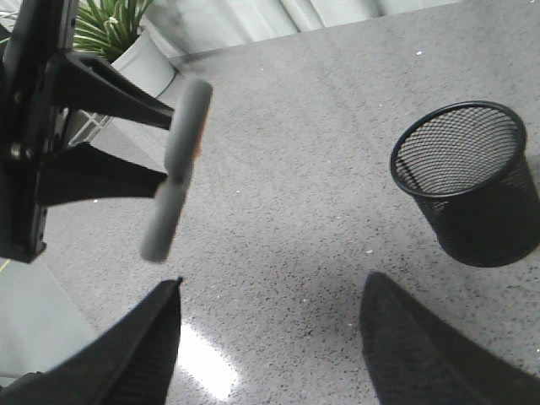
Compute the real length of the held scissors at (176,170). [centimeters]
7.5cm.
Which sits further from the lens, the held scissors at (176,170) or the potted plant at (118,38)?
The potted plant.
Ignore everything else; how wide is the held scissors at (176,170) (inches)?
0.4in.
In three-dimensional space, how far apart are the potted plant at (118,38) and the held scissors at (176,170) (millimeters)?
944mm.
